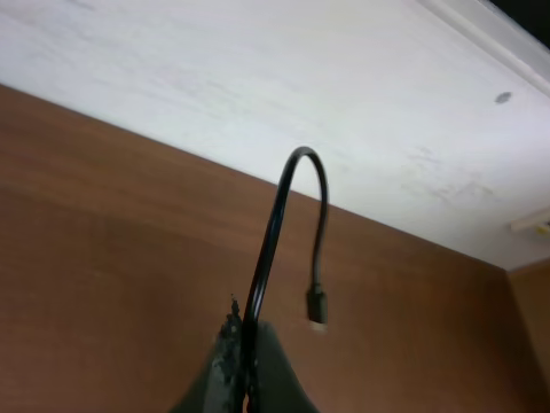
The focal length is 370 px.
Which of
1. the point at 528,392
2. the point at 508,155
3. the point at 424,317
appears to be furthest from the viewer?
the point at 528,392

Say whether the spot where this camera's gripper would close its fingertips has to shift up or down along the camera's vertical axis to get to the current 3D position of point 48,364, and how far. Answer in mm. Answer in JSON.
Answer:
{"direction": "down", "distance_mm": 132}

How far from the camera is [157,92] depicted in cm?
51.3

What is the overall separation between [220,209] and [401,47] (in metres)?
0.341

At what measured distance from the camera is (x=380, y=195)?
723 mm

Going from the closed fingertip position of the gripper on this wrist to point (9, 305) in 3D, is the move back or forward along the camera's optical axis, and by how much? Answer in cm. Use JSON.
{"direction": "forward", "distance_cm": 28.6}

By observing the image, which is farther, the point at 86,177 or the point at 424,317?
the point at 424,317

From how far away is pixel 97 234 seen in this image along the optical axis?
18.49 inches

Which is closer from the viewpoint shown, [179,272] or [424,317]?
[179,272]

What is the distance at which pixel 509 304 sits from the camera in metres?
0.942

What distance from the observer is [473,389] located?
72.4 cm

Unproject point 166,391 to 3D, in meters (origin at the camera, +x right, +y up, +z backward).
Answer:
(-0.127, -0.217, -0.427)

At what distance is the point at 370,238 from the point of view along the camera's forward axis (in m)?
0.768

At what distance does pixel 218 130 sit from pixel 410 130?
0.294 meters

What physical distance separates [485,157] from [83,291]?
2.076 ft

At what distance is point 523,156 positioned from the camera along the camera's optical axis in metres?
0.624

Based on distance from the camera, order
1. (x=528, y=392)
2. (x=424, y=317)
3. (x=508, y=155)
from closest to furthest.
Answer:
1. (x=508, y=155)
2. (x=424, y=317)
3. (x=528, y=392)

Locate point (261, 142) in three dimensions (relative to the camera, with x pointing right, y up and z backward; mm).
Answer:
(-22, 102, -599)

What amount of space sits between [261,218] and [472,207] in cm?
43.2

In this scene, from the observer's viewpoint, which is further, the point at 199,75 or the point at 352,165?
the point at 352,165

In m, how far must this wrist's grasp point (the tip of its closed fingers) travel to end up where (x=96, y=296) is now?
0.405

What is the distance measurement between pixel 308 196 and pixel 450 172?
252 millimetres

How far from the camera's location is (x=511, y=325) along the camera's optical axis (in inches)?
35.65

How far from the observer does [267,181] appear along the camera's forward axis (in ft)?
2.242

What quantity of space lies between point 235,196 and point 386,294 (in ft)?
1.131

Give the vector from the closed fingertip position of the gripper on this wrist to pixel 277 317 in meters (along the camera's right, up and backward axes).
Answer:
(0.010, -0.132, -0.464)

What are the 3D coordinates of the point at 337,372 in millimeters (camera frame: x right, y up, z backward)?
(95, -253, -572)
